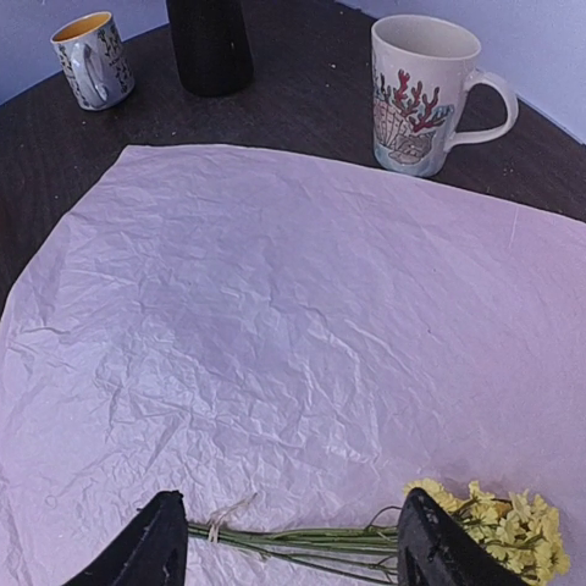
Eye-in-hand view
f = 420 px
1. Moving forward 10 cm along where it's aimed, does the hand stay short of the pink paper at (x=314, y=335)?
Yep
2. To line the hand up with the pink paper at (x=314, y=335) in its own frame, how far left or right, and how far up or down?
Right 2.0 cm, then down 6.5 cm
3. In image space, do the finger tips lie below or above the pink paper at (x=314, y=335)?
Below
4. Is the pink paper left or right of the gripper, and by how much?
Right 2.0 cm
